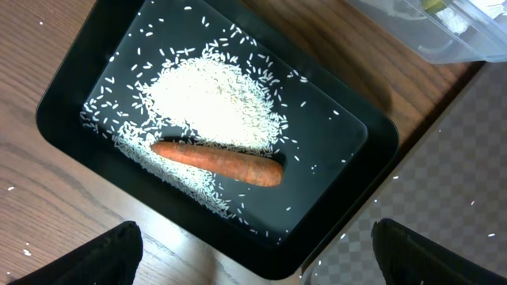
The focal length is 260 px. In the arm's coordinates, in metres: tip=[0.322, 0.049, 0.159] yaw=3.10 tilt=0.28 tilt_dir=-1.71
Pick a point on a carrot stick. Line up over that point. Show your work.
Carrot stick: at (256, 170)
Going straight down, the gripper lands at: (250, 147)
Gap right in the picture ≈ 0.006 m
Gap up in the picture ≈ -0.018 m
Picture right, in the arm's axes = (cos(yaw), sin(yaw)) = (cos(3.10), sin(3.10)) = (-0.999, 0.042)
Picture up, in the arm's axes = (-sin(yaw), cos(yaw)) = (-0.042, -0.999)
Move = gap right * picture right + gap up * picture up = 0.006 * (-0.999, 0.042) + (-0.018) * (-0.042, -0.999) = (-0.005, 0.018) m
New position = tip + move = (0.322, 0.049) + (-0.005, 0.018) = (0.317, 0.067) m
Length of the move = sqrt((-0.005)^2 + 0.018^2) = 0.019 m
Already lined up (within 0.02 m)? 0.019 < 0.02, so yes
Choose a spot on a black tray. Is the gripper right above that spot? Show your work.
Black tray: at (328, 193)
Going straight down, the gripper lands at: (250, 147)
Gap right in the picture ≈ 0.081 m
Gap up in the picture ≈ -0.048 m
Picture right, in the arm's axes = (cos(yaw), sin(yaw)) = (cos(3.10), sin(3.10)) = (-0.999, 0.042)
Picture up, in the arm's axes = (-sin(yaw), cos(yaw)) = (-0.042, -0.999)
Move = gap right * picture right + gap up * picture up = 0.081 * (-0.999, 0.042) + (-0.048) * (-0.042, -0.999) = (-0.079, 0.051) m
New position = tip + move = (0.322, 0.049) + (-0.079, 0.051) = (0.243, 0.100) m
Length of the move = sqrt((-0.079)^2 + 0.051^2) = 0.094 m
Lined up (within 0.02 m)? 0.094 >= 0.02, so no
